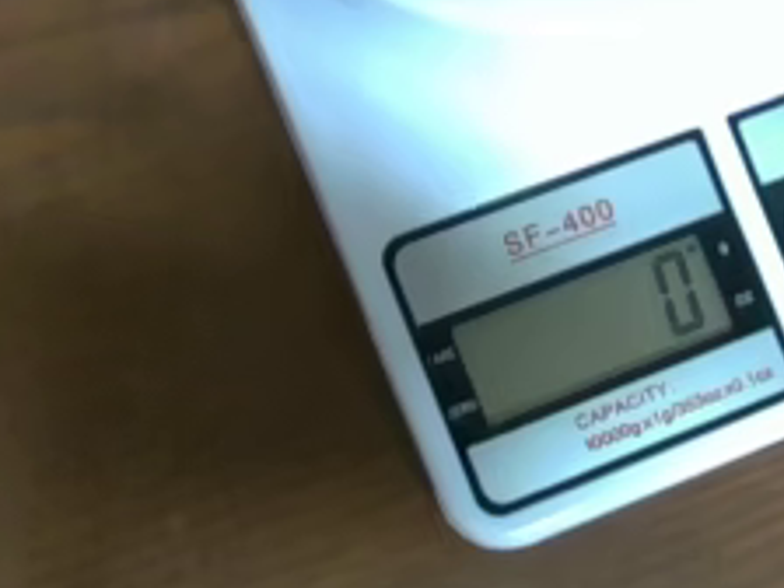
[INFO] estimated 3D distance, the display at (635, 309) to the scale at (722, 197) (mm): 28
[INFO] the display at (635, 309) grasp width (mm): 19
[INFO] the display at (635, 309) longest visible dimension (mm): 50
